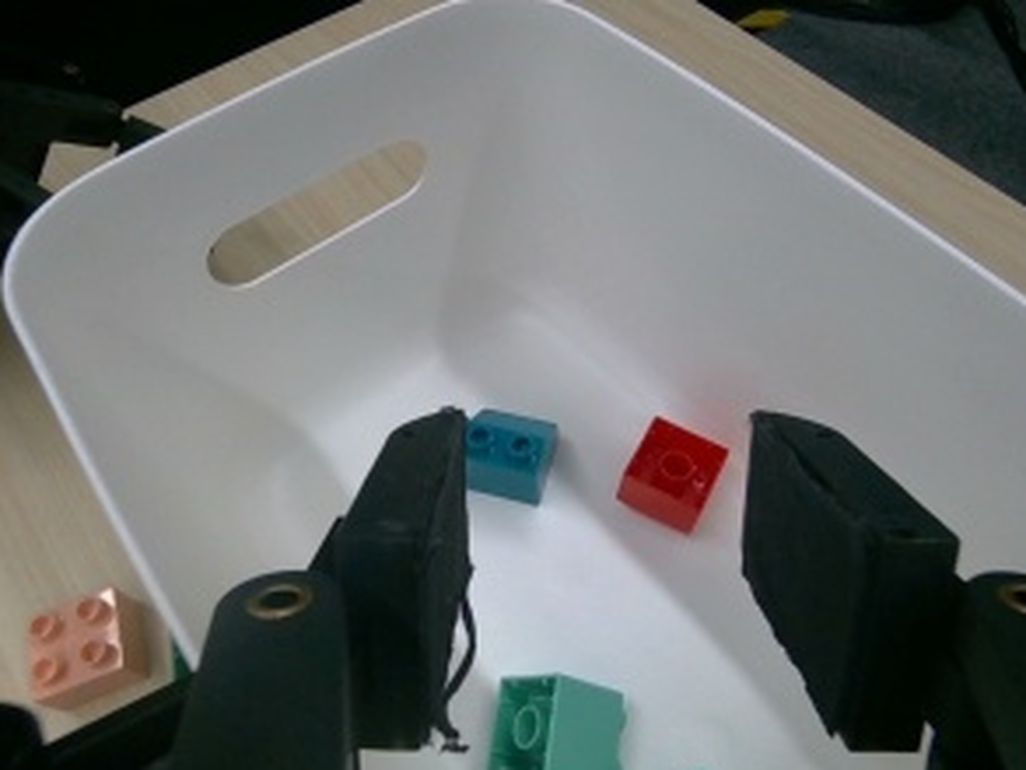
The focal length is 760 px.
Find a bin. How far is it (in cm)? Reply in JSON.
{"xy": [590, 194], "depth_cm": 27.7}
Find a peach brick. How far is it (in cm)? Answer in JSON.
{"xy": [92, 645], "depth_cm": 26.2}
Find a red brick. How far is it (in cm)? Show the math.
Pixel: (674, 474)
Edges: (651, 519), (690, 433)
Size in pixels = sqrt((690 - 651)^2 + (519 - 433)^2) = 94 px
True size: about 3.7 cm
Depth = focal length * true size / size in pixels = 760 * 3.7 / 94 = 29.9 cm
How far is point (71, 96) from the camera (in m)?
0.319
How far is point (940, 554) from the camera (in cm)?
7.1
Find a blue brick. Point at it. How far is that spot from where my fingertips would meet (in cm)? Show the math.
Where the fingertips would meet: at (601, 463), depth: about 11.2 cm
Blue brick: at (513, 453), depth: about 28.1 cm
Forward = object depth - fingertip depth = 28.1 - 11.2 = 16.9 cm
Right of the fingertips: about -1.9 cm
Down from the fingertips: about 0.6 cm
Total distance = sqrt(forward^2 + right^2 + down^2) = sqrt(16.9^2 + (-1.9)^2 + 0.6^2) = 17.0 cm
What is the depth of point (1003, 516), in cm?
20.5
